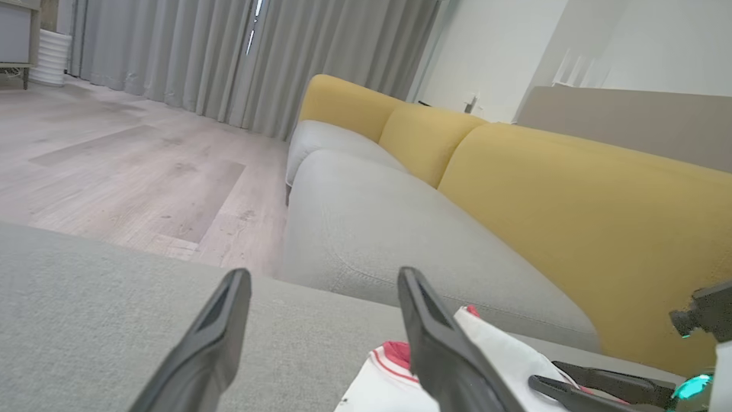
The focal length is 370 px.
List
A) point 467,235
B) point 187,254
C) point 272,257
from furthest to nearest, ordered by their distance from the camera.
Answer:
point 272,257, point 187,254, point 467,235

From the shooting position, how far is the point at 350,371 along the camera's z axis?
0.27 meters

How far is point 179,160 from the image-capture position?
1888 millimetres

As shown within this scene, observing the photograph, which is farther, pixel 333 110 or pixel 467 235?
pixel 333 110

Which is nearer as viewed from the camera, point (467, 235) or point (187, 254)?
point (467, 235)

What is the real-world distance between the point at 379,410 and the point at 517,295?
514 mm

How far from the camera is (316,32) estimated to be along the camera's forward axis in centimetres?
338.7

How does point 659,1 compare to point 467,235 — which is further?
point 659,1

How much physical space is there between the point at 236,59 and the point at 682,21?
2982 mm

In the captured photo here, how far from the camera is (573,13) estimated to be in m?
1.81

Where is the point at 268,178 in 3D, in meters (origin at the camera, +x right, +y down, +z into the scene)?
(-0.562, -0.158, 2.131)

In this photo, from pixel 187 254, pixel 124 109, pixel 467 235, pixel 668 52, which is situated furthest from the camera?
pixel 124 109

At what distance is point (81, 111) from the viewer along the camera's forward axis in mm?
2106

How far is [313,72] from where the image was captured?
346.6cm

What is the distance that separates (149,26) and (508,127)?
10.255 ft

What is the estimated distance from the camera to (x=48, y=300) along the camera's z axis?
0.748 ft

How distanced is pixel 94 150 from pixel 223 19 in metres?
2.10

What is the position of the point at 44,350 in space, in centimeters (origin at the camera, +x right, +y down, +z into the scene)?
(-19.0, 8.4, 18.8)

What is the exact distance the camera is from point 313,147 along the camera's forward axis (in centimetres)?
173.0

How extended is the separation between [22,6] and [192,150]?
1222 millimetres

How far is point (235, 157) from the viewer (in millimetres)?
2354

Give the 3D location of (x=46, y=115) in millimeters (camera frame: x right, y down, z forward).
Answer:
(-1687, -493, 1808)

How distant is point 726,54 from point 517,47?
35.04 inches
